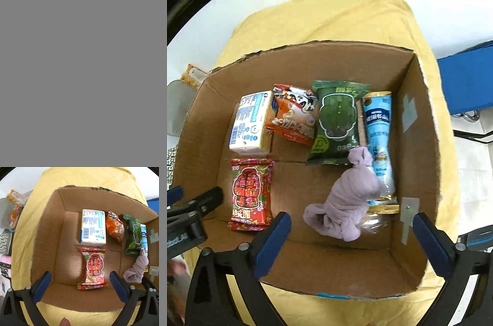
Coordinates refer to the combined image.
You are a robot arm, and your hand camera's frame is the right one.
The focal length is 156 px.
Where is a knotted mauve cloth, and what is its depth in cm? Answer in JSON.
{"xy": [350, 200], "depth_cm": 15.7}
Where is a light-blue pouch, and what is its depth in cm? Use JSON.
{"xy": [378, 140], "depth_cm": 18.7}
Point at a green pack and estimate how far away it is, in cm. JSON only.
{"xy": [337, 123], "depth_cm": 17.2}
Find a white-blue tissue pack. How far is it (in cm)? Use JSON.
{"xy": [251, 123], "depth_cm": 17.5}
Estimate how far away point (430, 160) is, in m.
0.123
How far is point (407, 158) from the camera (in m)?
0.172
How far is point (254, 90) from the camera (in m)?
0.193
